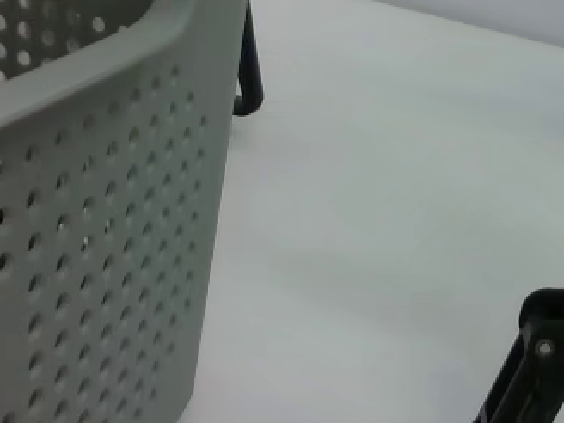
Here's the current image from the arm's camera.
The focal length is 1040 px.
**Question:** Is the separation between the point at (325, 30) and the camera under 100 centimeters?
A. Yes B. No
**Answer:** A.

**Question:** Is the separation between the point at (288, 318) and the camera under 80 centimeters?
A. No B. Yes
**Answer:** B.

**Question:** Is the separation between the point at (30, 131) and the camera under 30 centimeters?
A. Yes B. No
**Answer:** A.

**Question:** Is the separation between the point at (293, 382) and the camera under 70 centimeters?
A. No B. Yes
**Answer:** B.

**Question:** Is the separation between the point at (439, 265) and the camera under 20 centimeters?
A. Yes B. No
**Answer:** B.

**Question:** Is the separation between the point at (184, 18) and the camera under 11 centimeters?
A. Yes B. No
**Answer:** B.

